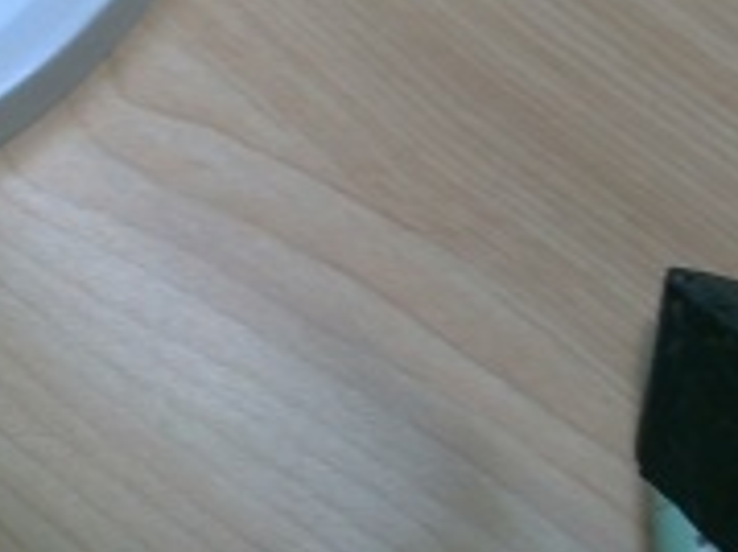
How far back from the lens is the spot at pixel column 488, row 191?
Roughly 16.8 cm from the viewpoint.
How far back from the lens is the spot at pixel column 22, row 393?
Roughly 14.3 cm from the viewpoint.
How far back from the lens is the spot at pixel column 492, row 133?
Roughly 17.2 cm from the viewpoint.
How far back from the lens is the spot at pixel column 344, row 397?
Roughly 15.1 cm from the viewpoint.
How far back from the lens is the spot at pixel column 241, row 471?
Roughly 14.5 cm from the viewpoint.
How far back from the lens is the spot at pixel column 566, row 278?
Roughly 16.4 cm from the viewpoint.
